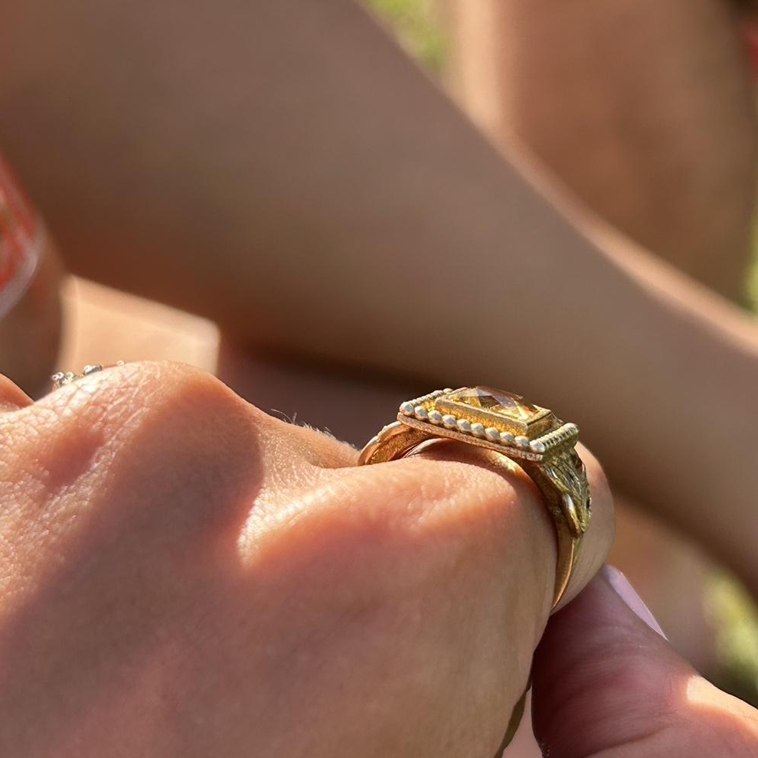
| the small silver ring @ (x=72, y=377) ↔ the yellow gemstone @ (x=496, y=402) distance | 4 cm. |
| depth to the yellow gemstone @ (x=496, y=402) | 17 cm. |
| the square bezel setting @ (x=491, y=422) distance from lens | 16 cm. |
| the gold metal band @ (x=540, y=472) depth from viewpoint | 16 cm. |
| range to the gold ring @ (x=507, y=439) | 16 cm. |
